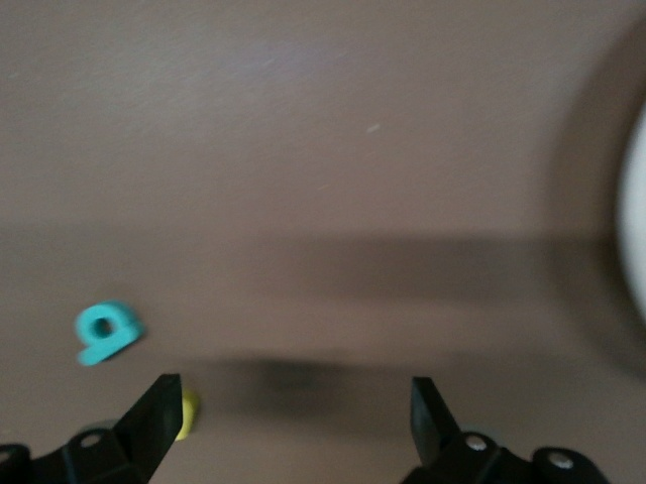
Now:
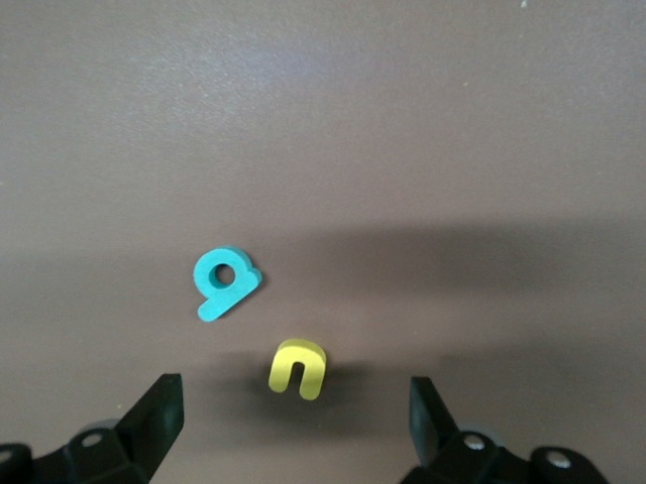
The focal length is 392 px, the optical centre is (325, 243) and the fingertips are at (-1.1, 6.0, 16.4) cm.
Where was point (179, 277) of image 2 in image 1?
[57, 330]
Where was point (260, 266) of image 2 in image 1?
[141, 320]
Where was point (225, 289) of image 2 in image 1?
[106, 339]
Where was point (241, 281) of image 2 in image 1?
[122, 333]
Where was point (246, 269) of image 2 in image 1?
[126, 323]
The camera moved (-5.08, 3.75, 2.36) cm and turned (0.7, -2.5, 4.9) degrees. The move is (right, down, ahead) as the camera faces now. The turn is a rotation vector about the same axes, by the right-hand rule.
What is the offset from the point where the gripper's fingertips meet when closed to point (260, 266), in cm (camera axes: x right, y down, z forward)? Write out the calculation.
In image 1: (141, 320)
Lens distortion: small
Without the rotation = (141, 320) rotated by (-0.7, 2.5, -4.9) degrees = (168, 338)
Disparity in x = 168 - 260 = -92 px
Pixels from centre = 168 - 325 = -157 px
Depth = (focal length * move right - pixels from centre * move ahead) / disparity = (392 * (-5.08) - (-157) * 2.36) / (-92) = (-1991.36 - (-370.52)) / (-92) = -1620.84 / (-92) = 17.6 cm
Right of the camera = (x - centre x) * depth / focal length = (260 - 325) * 17.6 / 392 = -2.9 cm
Down from the camera = (y - centre y) * depth / focal length = (266 - 243) * 17.6 / 392 = 1.0 cm
From the fingertips = (right, down, depth) - fingertips = (-2.9, 1.0, 17.6) - (-1.1, 6.0, 16.4) = (-1.8, -5.0, 1.2) cm
Between the fingers? no
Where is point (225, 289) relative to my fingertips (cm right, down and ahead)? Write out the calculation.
In image 1: (106, 339)
Lens distortion: small
Without the rotation = (106, 339) rotated by (-0.7, 2.5, -4.9) degrees = (136, 359)
Disparity in x = 136 - 225 = -89 px
Pixels from centre = 136 - 325 = -189 px
Depth = (focal length * move right - pixels from centre * move ahead) / disparity = (392 * (-5.08) - (-189) * 2.36) / (-89) = (-1991.36 - (-446.04)) / (-89) = -1545.32 / (-89) = 17.4 cm
Right of the camera = (x - centre x) * depth / focal length = (225 - 325) * 17.4 / 392 = -4.4 cm
Down from the camera = (y - centre y) * depth / focal length = (289 - 243) * 17.4 / 392 = 2.0 cm
From the fingertips = (right, down, depth) - fingertips = (-4.4, 2.0, 17.4) - (-1.1, 6.0, 16.4) = (-3.3, -4.0, 1.0) cm
Between the fingers? no
